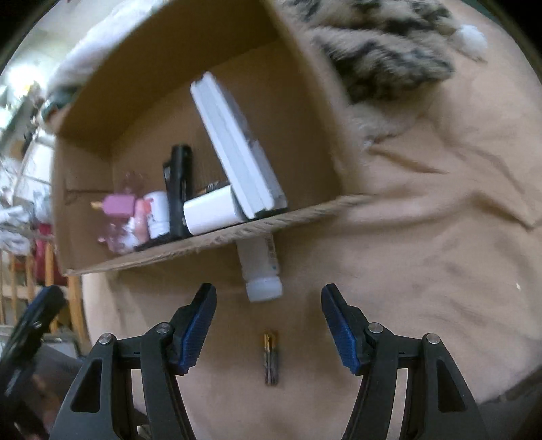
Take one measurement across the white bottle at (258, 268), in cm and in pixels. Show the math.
Actual size ≈ 2.6 cm
Endpoints: (241, 272), (278, 265)
Size in pixels = √((278 − 241)² + (272 − 265)²) = 38 px
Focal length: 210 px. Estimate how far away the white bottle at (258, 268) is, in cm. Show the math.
Depth = focal length × actual size ÷ size in pixels = 210 × 2.6 ÷ 38 = 14.4 cm
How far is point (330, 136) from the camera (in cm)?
13.7
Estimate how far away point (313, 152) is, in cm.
14.4
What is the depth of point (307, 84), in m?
0.138
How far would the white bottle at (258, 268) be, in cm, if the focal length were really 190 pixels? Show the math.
Depth = focal length × actual size ÷ size in pixels = 190 × 2.6 ÷ 38 = 13.0 cm
